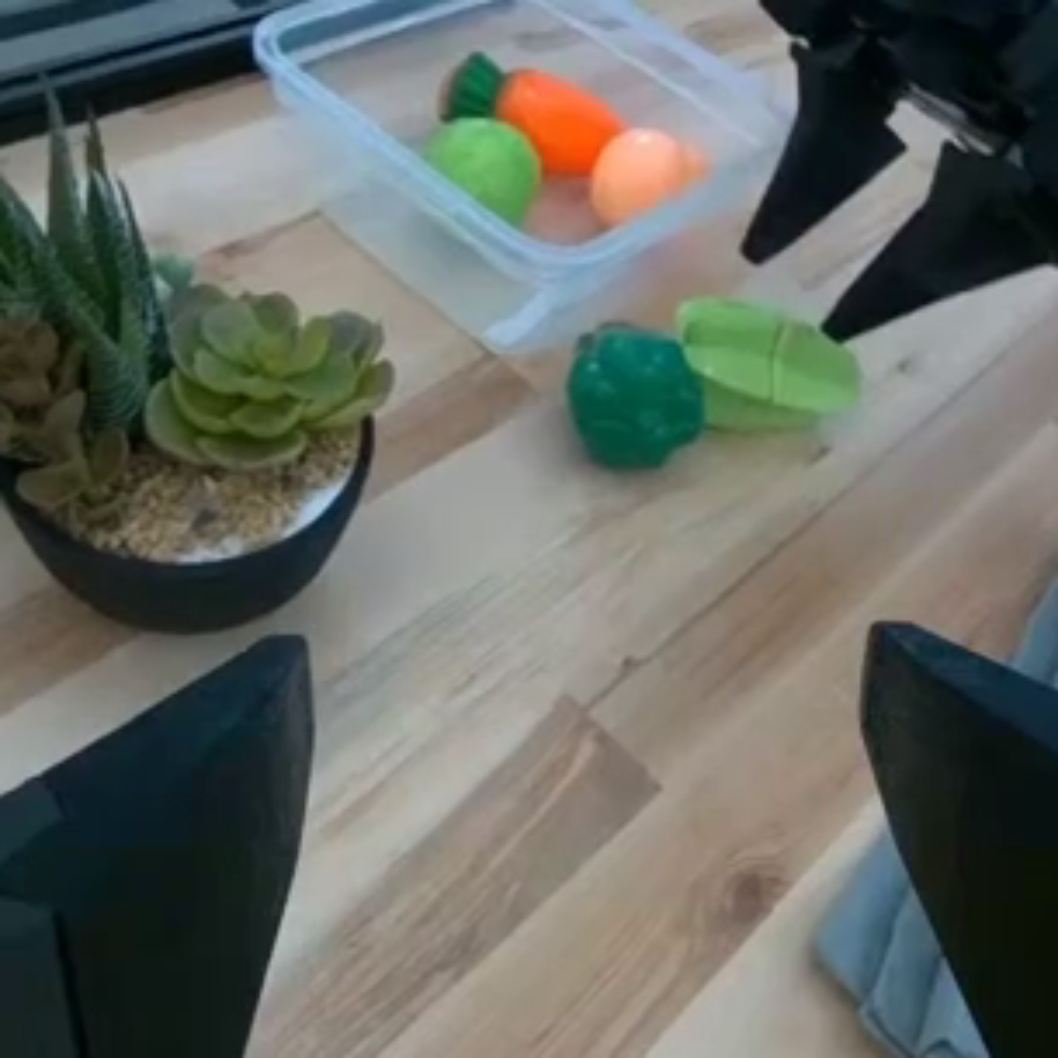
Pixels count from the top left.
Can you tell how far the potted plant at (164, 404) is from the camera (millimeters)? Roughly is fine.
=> About 286 millimetres
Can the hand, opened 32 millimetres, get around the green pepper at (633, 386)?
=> Nope
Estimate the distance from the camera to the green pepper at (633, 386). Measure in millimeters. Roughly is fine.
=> About 382 millimetres
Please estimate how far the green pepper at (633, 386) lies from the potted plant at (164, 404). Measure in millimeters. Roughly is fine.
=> About 163 millimetres
